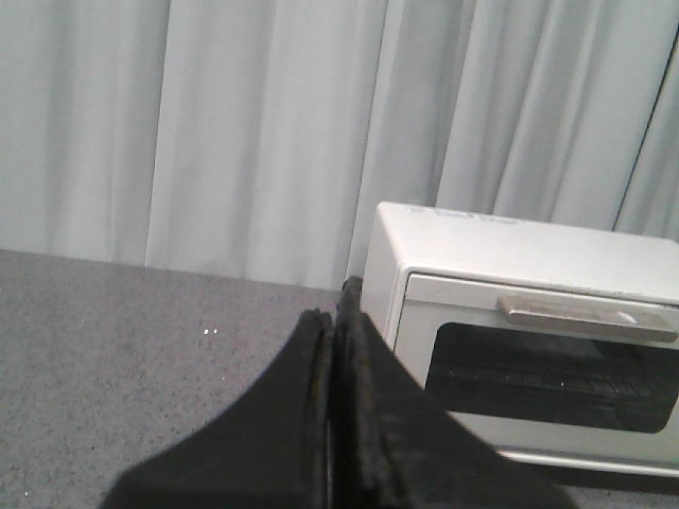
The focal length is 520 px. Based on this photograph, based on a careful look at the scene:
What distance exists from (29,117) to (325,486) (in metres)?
0.823

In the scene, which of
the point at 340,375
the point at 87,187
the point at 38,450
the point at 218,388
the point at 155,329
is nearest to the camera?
the point at 340,375

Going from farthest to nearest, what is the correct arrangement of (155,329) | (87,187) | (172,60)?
(87,187) → (172,60) → (155,329)

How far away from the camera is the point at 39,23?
0.706 metres

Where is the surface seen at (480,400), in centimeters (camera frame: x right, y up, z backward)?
(12.1, -14.7, -45.5)

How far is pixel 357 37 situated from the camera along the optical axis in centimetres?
72.9

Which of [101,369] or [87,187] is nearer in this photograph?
[101,369]

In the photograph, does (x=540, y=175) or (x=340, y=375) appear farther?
(x=540, y=175)

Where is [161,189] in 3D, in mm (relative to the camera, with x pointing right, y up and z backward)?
(-267, 62, -779)

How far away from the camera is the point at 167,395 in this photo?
1.750 ft

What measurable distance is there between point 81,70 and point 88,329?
0.357 m

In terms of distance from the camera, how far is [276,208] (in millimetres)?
799

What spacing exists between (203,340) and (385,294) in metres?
0.286

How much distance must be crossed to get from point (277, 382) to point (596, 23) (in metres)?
0.794

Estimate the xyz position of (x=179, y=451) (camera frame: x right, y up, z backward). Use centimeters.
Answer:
(-1.9, -2.6, -6.2)

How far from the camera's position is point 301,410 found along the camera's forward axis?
2.98 inches

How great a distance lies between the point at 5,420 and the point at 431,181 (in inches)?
23.59

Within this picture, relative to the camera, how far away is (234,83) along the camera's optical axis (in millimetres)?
739

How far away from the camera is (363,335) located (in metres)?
0.107

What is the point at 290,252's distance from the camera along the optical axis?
824 mm

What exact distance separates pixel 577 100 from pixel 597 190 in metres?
0.142

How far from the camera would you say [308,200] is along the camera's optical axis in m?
0.797
